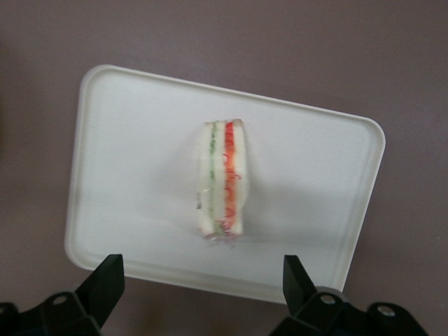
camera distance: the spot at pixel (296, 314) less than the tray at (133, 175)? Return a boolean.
true
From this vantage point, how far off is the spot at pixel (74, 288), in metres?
0.378
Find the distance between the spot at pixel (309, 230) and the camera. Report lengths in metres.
0.365
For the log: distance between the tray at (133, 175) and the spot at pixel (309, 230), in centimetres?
24.5
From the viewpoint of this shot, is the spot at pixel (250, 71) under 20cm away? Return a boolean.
false
